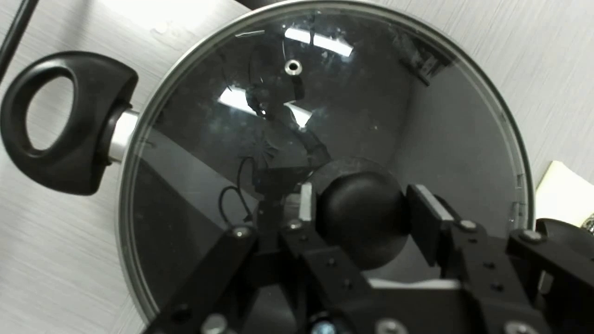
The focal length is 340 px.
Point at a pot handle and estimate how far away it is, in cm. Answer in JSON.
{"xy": [100, 125], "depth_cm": 19.9}
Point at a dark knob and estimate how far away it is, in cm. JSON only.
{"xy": [364, 218], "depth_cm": 15.7}
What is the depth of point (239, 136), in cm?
20.9
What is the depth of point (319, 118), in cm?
21.3
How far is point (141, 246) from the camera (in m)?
0.20
